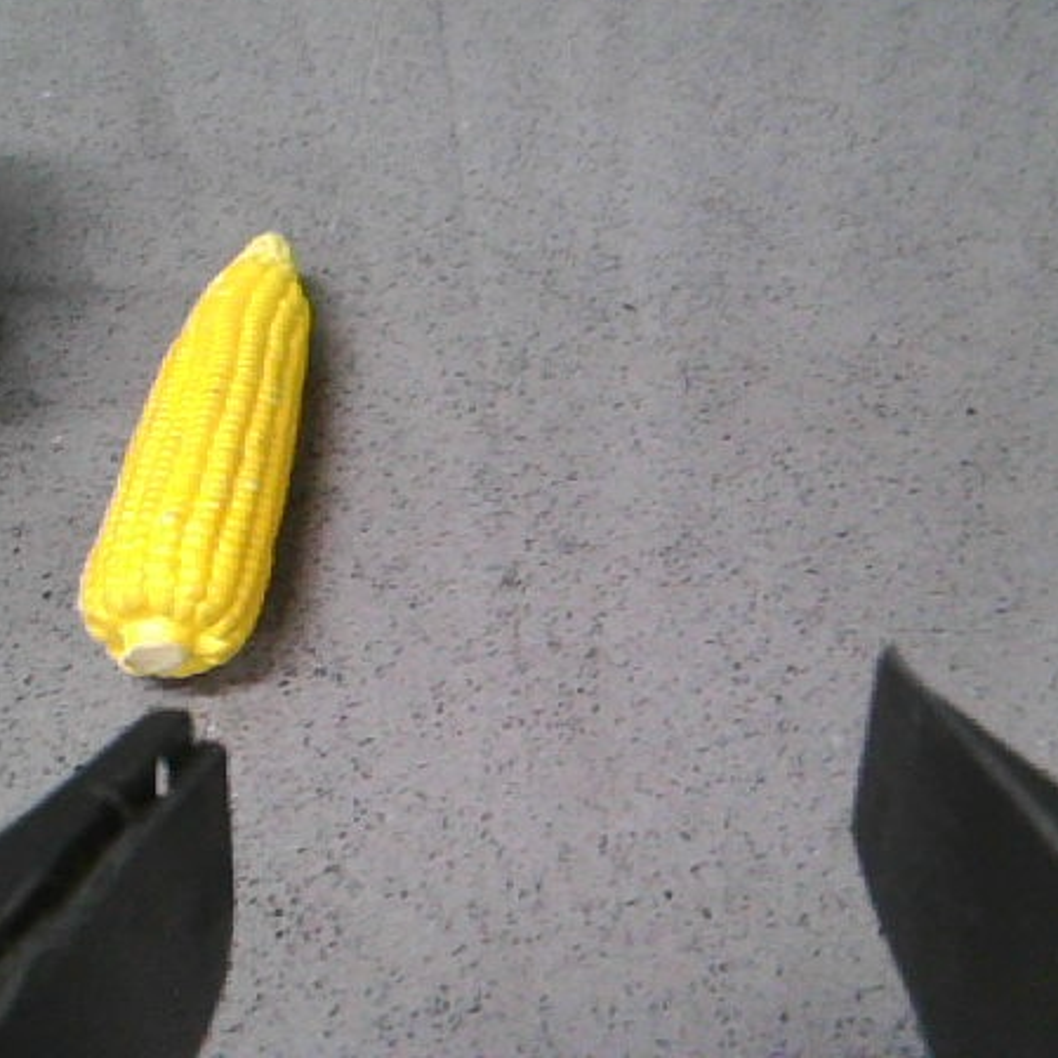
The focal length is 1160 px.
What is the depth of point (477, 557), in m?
0.366
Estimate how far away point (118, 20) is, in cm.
61.1
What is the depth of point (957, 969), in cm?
9.4
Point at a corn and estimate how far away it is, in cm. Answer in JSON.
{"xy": [177, 564], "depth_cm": 31.3}
